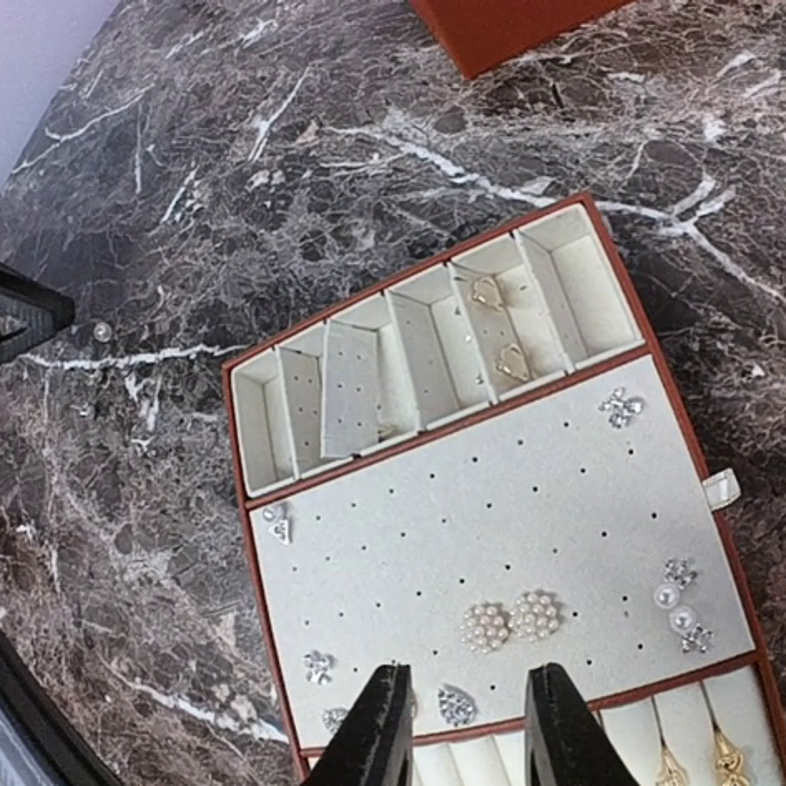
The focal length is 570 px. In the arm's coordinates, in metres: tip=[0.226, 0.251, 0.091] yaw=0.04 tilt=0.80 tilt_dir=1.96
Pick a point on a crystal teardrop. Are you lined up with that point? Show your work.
Crystal teardrop: at (456, 703)
Going straight down, the gripper lands at: (538, 647)
Error right in the image ≈ -0.025 m
Error up in the image ≈ -0.018 m
Image right, in the arm's axes = (cos(yaw), sin(yaw)) = (cos(0.04), sin(0.04)) = (0.999, 0.040)
Image up, in the arm's axes = (-sin(yaw), cos(yaw)) = (-0.040, 0.999)
Move = error right * image right + error up * image up = -0.025 * (0.999, 0.040) + (-0.018) * (-0.040, 0.999) = (-0.024, -0.019) m
Target = tip + move = (0.226, 0.251) + (-0.024, -0.019) = (0.202, 0.232) m
Length of the move = sqrt((-0.024)^2 + (-0.019)^2) = 0.031 m
Lined up (within 0.02 m)? 0.031 >= 0.02, so no
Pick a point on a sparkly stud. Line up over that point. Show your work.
Sparkly stud: at (620, 407)
Going straight down, the gripper lands at: (538, 647)
Error right in the image ≈ 0.026 m
Error up in the image ≈ 0.065 m
Image right, in the arm's axes = (cos(yaw), sin(yaw)) = (cos(0.04), sin(0.04)) = (0.999, 0.040)
Image up, in the arm's axes = (-sin(yaw), cos(yaw)) = (-0.040, 0.999)
Move = error right * image right + error up * image up = 0.026 * (0.999, 0.040) + 0.065 * (-0.040, 0.999) = (0.023, 0.066) m
Target = tip + move = (0.226, 0.251) + (0.023, 0.066) = (0.249, 0.317) m
Length of the move = sqrt(0.023^2 + 0.066^2) = 0.070 m
Lined up before the move (within 0.02 m)? 0.070 >= 0.02, so no
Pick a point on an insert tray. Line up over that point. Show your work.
Insert tray: at (447, 501)
Going straight down, the gripper lands at: (538, 647)
Error right in the image ≈ -0.027 m
Error up in the image ≈ 0.043 m
Image right, in the arm's axes = (cos(yaw), sin(yaw)) = (cos(0.04), sin(0.04)) = (0.999, 0.040)
Image up, in the arm's axes = (-sin(yaw), cos(yaw)) = (-0.040, 0.999)
Move = error right * image right + error up * image up = -0.027 * (0.999, 0.040) + 0.043 * (-0.040, 0.999) = (-0.029, 0.042) m
Target = tip + move = (0.226, 0.251) + (-0.029, 0.042) = (0.197, 0.293) m
Length of the move = sqrt((-0.029)^2 + 0.042^2) = 0.051 m
Lined up before the move (within 0.02 m)? 0.051 >= 0.02, so no
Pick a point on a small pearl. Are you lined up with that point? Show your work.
Small pearl: at (102, 329)
Going straight down, the gripper lands at: (538, 647)
Error right in the image ≈ -0.258 m
Error up in the image ≈ 0.148 m
Image right, in the arm's axes = (cos(yaw), sin(yaw)) = (cos(0.04), sin(0.04)) = (0.999, 0.040)
Image up, in the arm's axes = (-sin(yaw), cos(yaw)) = (-0.040, 0.999)
Move = error right * image right + error up * image up = -0.258 * (0.999, 0.040) + 0.148 * (-0.040, 0.999) = (-0.264, 0.138) m
Target = tip + move = (0.226, 0.251) + (-0.264, 0.138) = (-0.038, 0.389) m
Length of the move = sqrt((-0.264)^2 + 0.138^2) = 0.298 m
Lined up (within 0.02 m)? 0.298 >= 0.02, so no
